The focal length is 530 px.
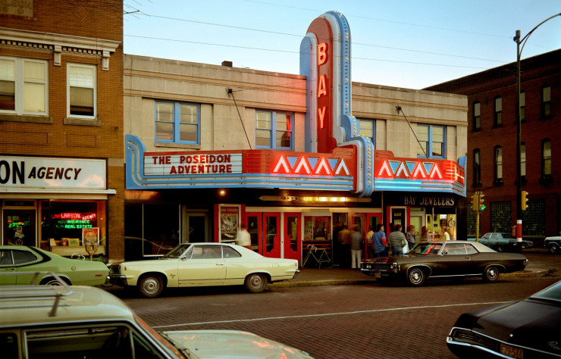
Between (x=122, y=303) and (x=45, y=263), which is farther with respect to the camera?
(x=45, y=263)

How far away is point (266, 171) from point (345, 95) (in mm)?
4734

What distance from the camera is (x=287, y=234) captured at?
2156cm

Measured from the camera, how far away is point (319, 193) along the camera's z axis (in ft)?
69.4

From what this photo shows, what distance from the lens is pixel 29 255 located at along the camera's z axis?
12.2 metres

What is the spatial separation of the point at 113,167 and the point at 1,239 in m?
4.13

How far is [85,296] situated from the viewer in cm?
362

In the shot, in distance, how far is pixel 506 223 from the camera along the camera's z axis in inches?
1684

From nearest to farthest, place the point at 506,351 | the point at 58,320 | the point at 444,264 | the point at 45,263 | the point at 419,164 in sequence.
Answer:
the point at 58,320 → the point at 506,351 → the point at 45,263 → the point at 444,264 → the point at 419,164

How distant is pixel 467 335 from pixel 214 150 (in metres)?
14.2

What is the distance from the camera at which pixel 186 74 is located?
64.6 ft

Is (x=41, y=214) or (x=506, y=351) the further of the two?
(x=41, y=214)

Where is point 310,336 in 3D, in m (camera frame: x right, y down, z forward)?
(0.50, 2.65, 8.92)

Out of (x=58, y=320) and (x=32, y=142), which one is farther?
(x=32, y=142)

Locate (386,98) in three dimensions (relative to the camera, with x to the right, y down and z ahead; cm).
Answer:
(471, -360, 2362)

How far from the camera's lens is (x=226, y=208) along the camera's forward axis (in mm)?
20203

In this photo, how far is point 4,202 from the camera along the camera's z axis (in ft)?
55.8

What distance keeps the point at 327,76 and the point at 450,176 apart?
20.6 feet

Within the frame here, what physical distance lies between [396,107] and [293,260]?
37.3 feet

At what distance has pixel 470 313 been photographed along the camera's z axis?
6719 mm

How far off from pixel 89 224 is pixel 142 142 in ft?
11.0

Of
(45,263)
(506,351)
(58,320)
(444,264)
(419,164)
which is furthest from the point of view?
(419,164)

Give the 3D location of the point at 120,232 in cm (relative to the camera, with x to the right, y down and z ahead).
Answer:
(-555, 185, 1834)
